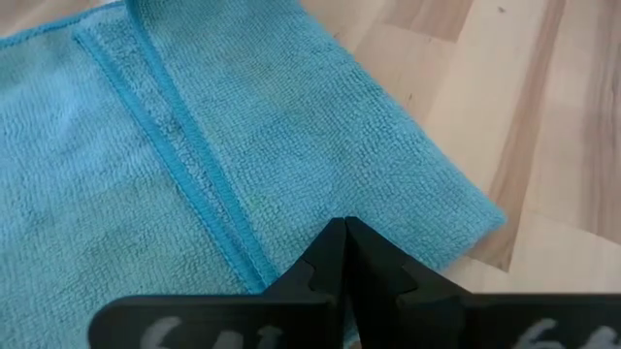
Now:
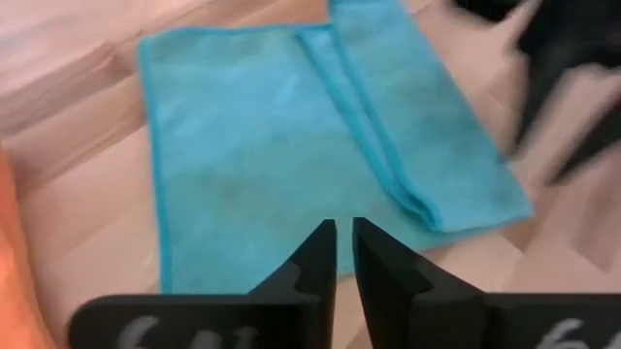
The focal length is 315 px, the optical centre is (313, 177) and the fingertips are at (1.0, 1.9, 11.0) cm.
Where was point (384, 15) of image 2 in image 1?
out of view
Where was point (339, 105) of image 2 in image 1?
[144, 128]
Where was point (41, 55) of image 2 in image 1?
out of view
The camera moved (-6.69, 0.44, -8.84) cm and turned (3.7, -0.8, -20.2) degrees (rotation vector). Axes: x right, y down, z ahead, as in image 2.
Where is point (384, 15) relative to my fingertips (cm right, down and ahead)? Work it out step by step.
Same point in image 1: out of view, so can't triangulate
Estimated depth ≈ 28.2 cm
Right of the camera = (x - centre x) * depth / focal length = (384 - 313) * 28.2 / 315 = 6.4 cm
Down from the camera = (y - centre y) * depth / focal length = (15 - 177) * 28.2 / 315 = -14.5 cm
From the fingertips = (right, down, depth) - fingertips = (6.4, -14.5, 28.2) - (1.0, 1.9, 11.0) = (5.4, -16.4, 17.2) cm
Between the fingers? no
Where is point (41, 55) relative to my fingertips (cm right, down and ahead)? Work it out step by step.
Same point in image 1: out of view, so can't triangulate
Estimated depth ≈ 22.1 cm
Right of the camera ≈ -19.3 cm
Down from the camera ≈ -8.7 cm
From the fingertips = (right, down, depth) - fingertips = (-19.3, -8.7, 22.1) - (1.0, 1.9, 11.0) = (-20.3, -10.6, 11.1) cm
Between the fingers? no
